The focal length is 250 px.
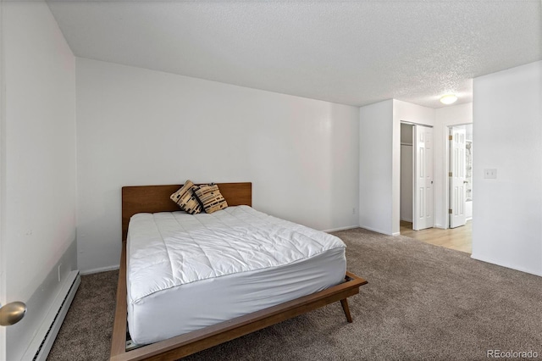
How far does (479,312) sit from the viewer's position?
2051 mm

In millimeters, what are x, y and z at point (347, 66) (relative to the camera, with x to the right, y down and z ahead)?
(923, -1372, 2977)

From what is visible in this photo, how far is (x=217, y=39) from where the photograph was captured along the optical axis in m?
2.36

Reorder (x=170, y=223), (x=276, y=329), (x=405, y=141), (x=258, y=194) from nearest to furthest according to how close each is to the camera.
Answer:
1. (x=276, y=329)
2. (x=170, y=223)
3. (x=258, y=194)
4. (x=405, y=141)

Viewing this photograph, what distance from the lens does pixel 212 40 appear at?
2.38 metres

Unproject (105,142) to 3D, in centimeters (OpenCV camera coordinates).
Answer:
(-192, -44, 286)

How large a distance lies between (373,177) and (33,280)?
469 centimetres

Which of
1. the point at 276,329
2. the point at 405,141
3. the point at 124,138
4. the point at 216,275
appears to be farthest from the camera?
the point at 405,141

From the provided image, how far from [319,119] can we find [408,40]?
2171 millimetres

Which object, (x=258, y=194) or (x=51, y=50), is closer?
(x=51, y=50)

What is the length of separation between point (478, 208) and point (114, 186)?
4.62 meters

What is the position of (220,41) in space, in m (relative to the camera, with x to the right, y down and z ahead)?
(-0.49, -1.35, 2.41)

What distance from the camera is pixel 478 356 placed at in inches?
62.0

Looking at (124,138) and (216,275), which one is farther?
(124,138)

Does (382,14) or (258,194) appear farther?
(258,194)

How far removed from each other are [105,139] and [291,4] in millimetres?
2453

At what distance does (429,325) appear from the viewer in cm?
187

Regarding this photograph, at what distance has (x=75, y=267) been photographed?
2.71 meters

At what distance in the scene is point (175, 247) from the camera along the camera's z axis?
1.70m

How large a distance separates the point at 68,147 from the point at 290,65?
2.53 meters

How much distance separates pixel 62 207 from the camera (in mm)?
2262

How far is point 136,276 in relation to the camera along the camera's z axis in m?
1.31

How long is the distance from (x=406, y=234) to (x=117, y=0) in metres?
5.04
